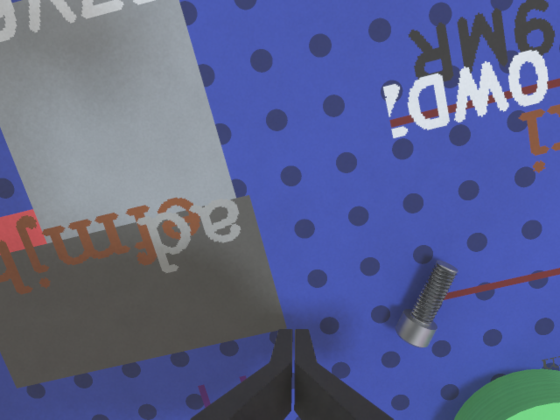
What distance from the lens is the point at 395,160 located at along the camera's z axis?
0.511ft

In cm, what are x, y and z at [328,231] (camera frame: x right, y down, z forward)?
(1.6, 0.7, 16.3)

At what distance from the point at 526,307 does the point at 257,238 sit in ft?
0.321

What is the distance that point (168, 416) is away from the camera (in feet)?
0.606

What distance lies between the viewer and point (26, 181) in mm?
164

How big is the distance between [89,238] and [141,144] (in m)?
0.038

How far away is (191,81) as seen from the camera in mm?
153

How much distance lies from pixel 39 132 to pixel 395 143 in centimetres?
11.4

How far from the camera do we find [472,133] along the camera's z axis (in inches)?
5.99

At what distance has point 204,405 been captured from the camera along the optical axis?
0.183m

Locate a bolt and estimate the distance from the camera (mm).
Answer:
(426,307), 159 mm

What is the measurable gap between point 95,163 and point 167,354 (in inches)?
2.86

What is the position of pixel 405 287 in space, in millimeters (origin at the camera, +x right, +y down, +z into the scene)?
(44, 27, 167)

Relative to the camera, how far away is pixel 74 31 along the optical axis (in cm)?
15.0

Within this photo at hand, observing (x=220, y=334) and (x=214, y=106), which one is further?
(x=220, y=334)

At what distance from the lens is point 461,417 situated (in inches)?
6.90

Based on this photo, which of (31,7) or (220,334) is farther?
(220,334)
